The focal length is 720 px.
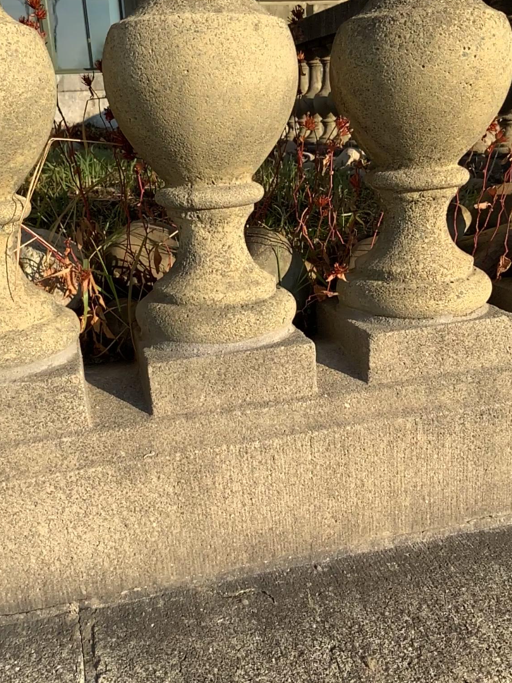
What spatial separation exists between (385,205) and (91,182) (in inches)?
15.6

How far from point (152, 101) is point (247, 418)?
13.6 inches

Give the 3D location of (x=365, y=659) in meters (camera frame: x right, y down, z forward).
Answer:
(0.11, 0.31, 0.71)

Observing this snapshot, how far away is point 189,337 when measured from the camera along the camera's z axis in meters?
0.78

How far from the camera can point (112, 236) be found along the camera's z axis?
0.99 metres

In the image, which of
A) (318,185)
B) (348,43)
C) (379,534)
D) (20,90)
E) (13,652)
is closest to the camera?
(20,90)

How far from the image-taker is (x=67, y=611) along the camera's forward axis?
765mm

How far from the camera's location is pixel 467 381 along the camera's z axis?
2.80 feet

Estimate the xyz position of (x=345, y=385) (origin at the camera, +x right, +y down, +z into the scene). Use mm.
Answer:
(103, 50, 828)

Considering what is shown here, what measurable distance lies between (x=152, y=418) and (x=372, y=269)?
0.33m

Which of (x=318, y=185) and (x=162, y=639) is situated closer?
(x=162, y=639)

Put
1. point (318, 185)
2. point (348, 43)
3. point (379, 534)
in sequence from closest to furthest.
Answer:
1. point (348, 43)
2. point (379, 534)
3. point (318, 185)

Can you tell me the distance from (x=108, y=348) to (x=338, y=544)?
14.9 inches

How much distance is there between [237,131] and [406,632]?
54cm

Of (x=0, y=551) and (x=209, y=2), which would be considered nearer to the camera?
(x=209, y=2)

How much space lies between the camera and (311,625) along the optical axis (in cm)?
75

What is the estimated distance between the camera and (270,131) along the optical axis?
2.49ft

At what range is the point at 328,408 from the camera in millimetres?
811

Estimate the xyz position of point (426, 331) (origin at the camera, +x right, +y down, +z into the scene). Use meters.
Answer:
(0.20, -0.01, 0.84)

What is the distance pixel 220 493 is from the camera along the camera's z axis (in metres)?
0.79

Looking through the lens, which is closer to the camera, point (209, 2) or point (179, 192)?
point (209, 2)

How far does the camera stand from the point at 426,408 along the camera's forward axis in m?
0.84

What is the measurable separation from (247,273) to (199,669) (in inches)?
16.3
